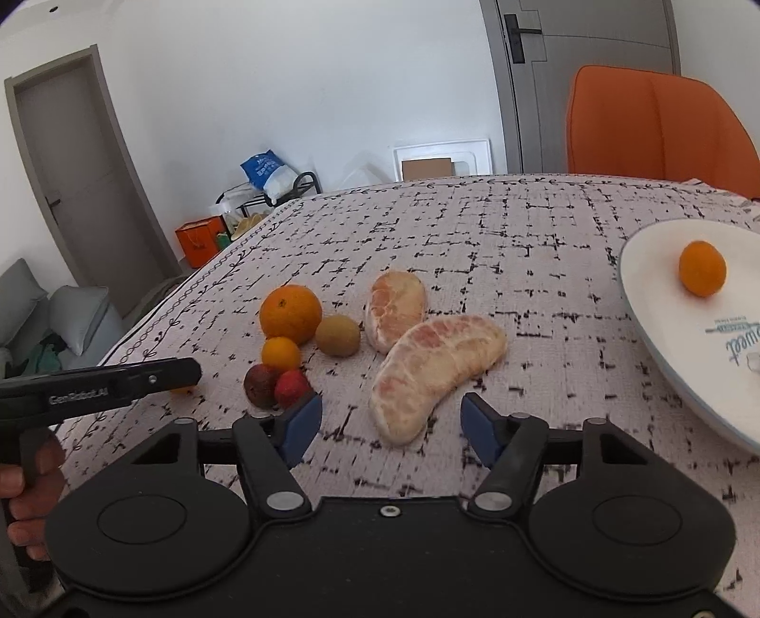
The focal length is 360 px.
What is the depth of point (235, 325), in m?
0.267
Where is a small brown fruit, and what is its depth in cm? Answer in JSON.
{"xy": [338, 337], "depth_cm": 20.8}
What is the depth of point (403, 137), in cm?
156.4
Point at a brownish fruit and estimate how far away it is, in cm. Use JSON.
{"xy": [260, 382], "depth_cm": 18.6}
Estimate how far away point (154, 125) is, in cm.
184.2
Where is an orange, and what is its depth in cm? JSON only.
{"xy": [291, 312], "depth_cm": 21.8}
